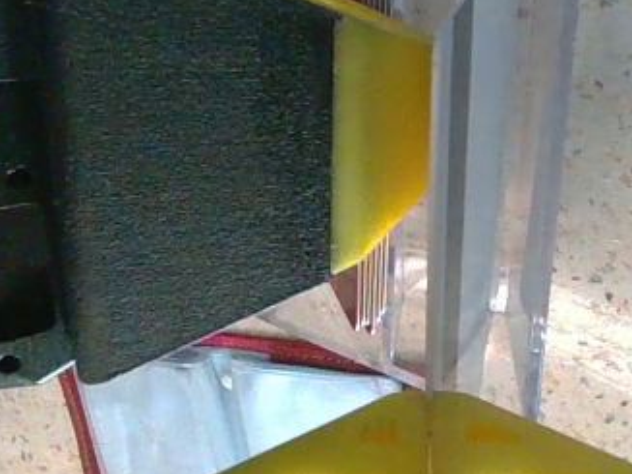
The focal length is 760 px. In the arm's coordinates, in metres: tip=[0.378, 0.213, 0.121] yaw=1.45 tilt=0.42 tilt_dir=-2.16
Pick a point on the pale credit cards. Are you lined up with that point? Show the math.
Pale credit cards: at (459, 163)
Where the gripper would land: (589, 178)
Gap right in the picture ~ -0.006 m
Gap up in the picture ~ 0.026 m
Picture right, in the arm's axes = (cos(yaw), sin(yaw)) = (cos(1.45), sin(1.45)) = (0.121, 0.993)
Picture up, in the arm's axes = (-sin(yaw), cos(yaw)) = (-0.993, 0.121)
Move = gap right * picture right + gap up * picture up = -0.006 * (0.121, 0.993) + 0.026 * (-0.993, 0.121) = (-0.027, -0.003) m
Target = tip + move = (0.378, 0.213) + (-0.027, -0.003) = (0.351, 0.210) m
Distance to move = sqrt((-0.027)**2 + (-0.003)**2) = 0.027 m
Lined up (within 0.02 m)? 0.027 >= 0.02, so no
